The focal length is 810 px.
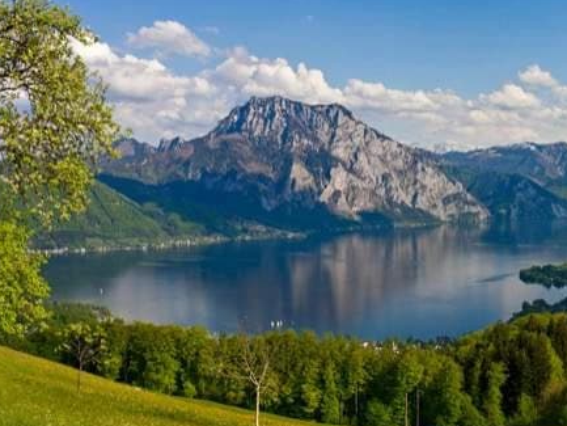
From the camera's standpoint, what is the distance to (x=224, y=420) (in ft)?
190

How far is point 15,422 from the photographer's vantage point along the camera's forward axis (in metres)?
24.5

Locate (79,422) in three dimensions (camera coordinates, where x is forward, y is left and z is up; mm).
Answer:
(31059, 6502, -7147)

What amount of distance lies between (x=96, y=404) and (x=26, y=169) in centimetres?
2516

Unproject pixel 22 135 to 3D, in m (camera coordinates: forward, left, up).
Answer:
(25.40, 6.85, 2.21)

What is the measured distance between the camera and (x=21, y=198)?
26578 mm

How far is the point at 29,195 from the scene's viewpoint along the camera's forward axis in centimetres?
2634

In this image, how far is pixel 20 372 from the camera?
186 ft

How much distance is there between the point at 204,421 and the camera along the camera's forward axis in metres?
51.8

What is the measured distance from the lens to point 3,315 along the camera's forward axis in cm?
2502

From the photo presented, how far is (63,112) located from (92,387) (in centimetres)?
3763

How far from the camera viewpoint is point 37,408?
38.0 meters

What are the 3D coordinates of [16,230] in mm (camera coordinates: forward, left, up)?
(25053, 6876, -420)

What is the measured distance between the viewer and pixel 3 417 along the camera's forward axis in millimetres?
25850
